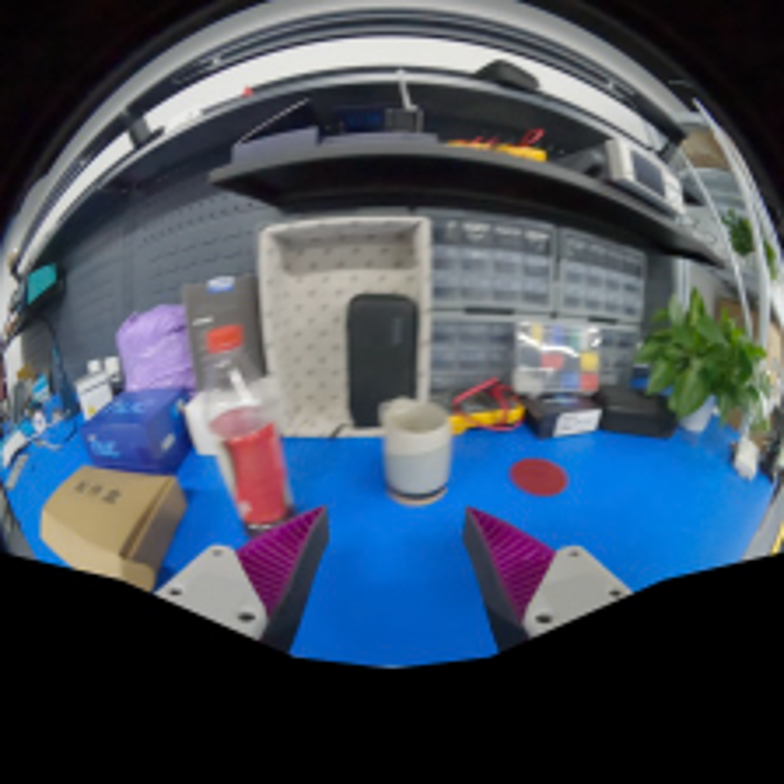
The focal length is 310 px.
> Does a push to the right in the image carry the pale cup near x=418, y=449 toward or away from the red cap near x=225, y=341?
away from
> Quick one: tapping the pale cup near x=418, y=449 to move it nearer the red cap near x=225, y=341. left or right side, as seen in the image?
right
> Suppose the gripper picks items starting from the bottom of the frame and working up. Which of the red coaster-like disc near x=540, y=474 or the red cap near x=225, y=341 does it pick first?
the red coaster-like disc
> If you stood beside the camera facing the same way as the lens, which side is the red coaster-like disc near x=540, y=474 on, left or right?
right
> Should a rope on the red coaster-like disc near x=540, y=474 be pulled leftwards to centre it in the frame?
yes
